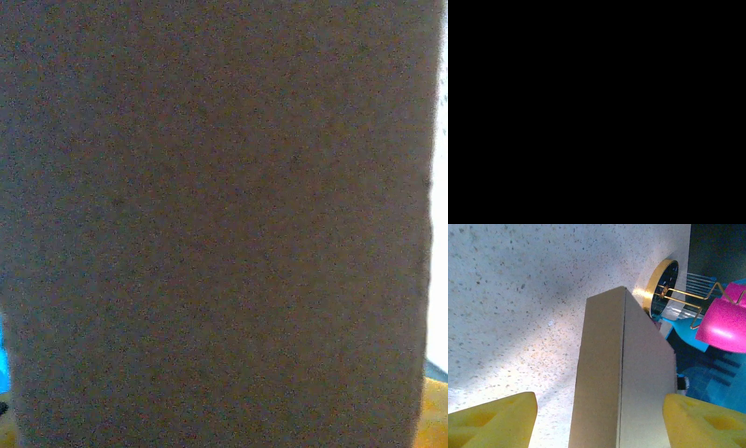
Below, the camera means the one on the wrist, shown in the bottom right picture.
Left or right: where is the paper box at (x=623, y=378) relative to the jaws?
right

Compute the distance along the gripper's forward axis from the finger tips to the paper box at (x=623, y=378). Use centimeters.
3.6 cm

